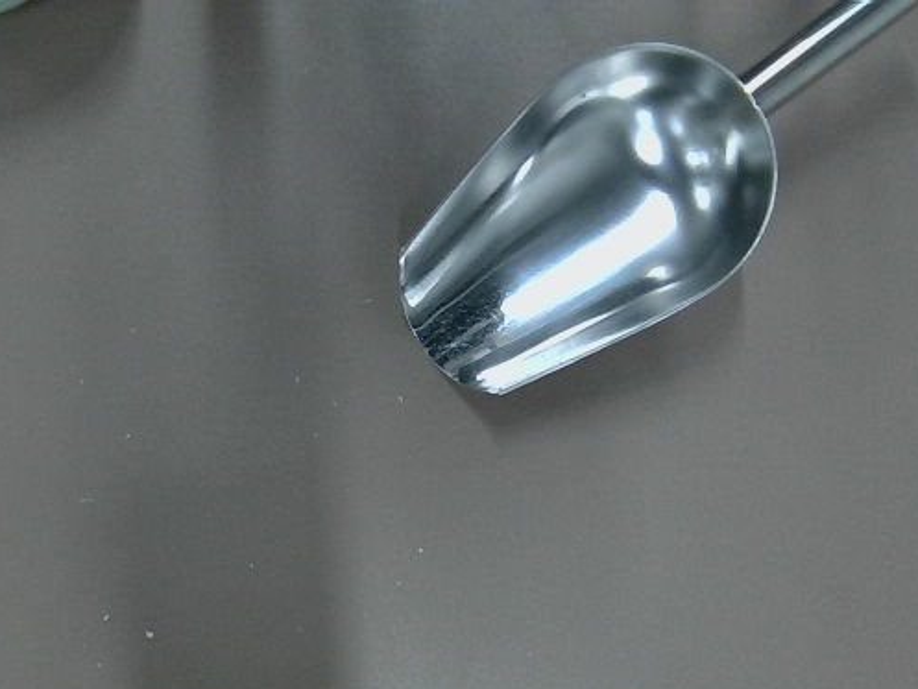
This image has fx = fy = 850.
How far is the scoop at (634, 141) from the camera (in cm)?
31.9
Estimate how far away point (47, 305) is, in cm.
35.9
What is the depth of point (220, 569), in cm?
35.5
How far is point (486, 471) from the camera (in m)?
0.352
